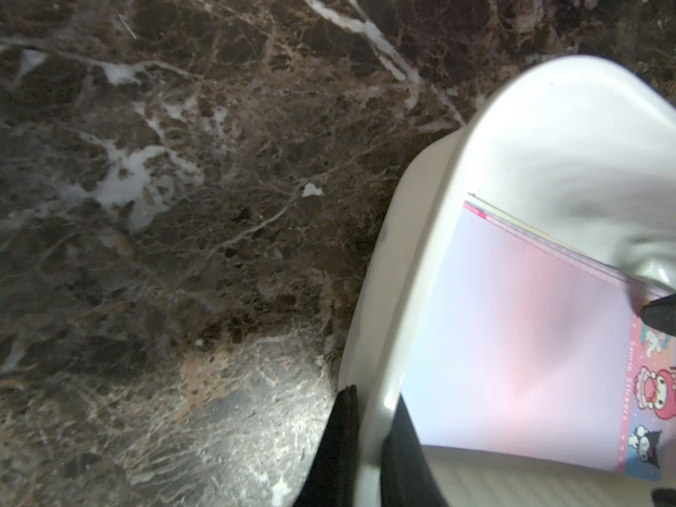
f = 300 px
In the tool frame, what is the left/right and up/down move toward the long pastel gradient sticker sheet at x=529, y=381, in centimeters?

right by 8.4 and down by 4.3

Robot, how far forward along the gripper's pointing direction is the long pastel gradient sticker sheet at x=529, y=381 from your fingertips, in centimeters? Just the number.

4.0

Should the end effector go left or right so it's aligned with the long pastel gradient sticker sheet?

right

